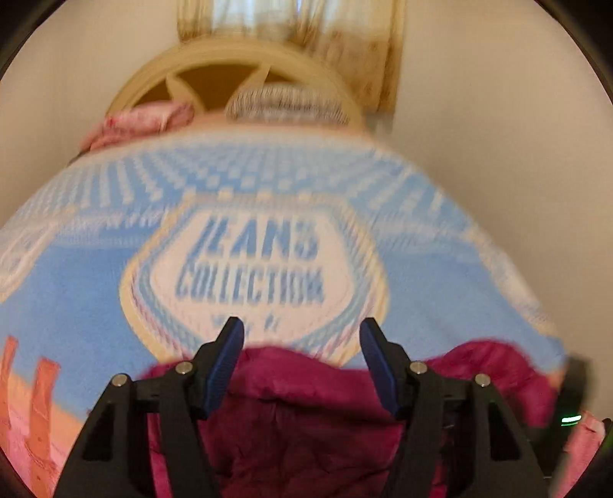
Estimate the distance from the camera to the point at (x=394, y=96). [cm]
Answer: 121.4 cm
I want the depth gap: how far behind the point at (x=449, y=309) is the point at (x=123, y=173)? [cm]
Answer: 21.7 cm
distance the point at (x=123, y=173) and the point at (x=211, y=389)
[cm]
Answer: 67.1 cm
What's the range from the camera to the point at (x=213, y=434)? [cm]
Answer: 12.2 cm
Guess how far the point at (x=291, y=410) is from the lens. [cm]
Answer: 14.2 cm
